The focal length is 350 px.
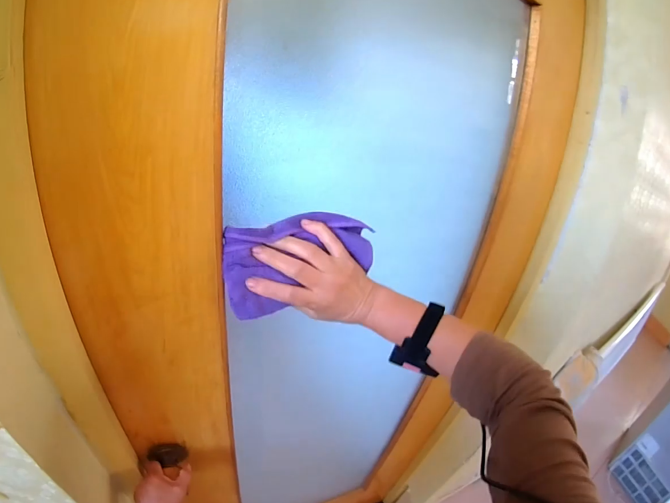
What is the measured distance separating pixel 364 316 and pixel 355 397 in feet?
2.257

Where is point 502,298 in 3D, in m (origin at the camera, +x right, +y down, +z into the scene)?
(0.363, 0.090, 0.689)

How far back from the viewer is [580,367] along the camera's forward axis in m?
0.810

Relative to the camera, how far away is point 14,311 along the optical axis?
21.4 centimetres

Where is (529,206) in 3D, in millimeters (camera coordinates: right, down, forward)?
(357, -90, 570)

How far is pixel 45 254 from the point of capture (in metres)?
0.236

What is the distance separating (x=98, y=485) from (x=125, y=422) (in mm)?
108

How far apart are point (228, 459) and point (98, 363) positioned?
0.336 m

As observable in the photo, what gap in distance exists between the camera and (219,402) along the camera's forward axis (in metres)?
0.449

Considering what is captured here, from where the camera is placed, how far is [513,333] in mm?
737

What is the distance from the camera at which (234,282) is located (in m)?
0.339

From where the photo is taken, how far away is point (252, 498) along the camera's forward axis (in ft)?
4.181

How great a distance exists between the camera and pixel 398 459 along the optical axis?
3.641 feet

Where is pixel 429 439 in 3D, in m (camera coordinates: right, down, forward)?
(0.342, 0.621, 1.046)

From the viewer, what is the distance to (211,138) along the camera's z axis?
28.2cm

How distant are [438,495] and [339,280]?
1259 millimetres
